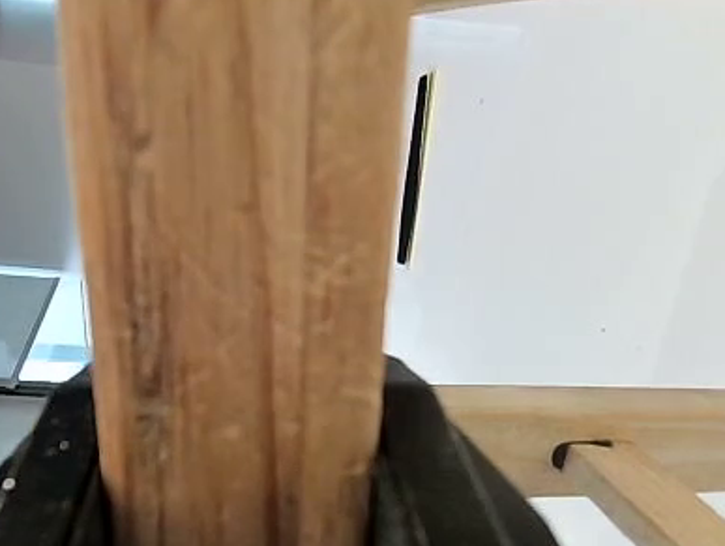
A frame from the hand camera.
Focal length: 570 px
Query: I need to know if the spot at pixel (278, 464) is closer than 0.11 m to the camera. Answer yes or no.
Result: yes
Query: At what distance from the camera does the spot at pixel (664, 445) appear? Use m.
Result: 0.207
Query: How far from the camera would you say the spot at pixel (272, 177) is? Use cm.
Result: 5.8
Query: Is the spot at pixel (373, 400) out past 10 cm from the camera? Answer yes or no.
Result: no
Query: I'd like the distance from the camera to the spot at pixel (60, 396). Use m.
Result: 0.067
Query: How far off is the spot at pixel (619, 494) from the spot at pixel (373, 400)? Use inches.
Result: 5.3
